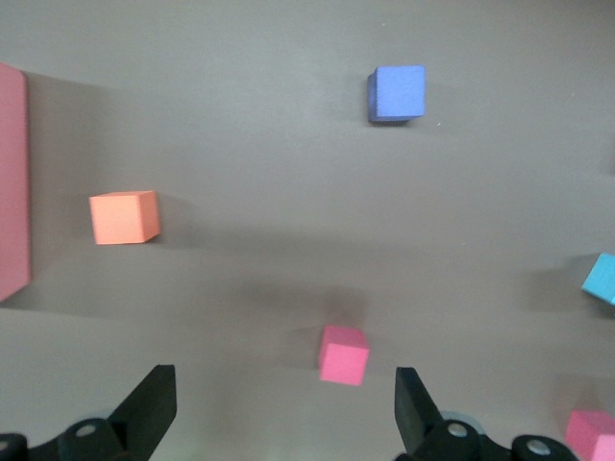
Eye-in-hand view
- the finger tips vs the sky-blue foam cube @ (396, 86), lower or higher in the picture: lower
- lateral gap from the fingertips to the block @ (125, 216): left 22.4 centimetres
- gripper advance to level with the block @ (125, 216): 31.0 centimetres
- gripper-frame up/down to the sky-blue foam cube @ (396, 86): up 21.6 centimetres
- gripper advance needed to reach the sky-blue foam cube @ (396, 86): 30.8 centimetres
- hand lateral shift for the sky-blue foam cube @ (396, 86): right 11.4 centimetres
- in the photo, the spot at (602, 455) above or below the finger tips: below
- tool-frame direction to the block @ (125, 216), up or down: up
